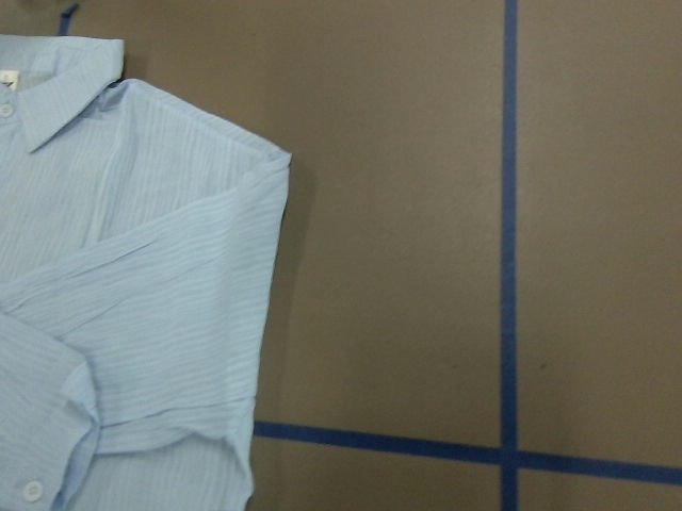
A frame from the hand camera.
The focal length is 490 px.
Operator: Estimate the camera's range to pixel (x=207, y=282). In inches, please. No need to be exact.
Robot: ~14 in
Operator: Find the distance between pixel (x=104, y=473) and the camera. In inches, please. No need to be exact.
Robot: ~13 in
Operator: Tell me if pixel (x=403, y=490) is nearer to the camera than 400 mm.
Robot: Yep
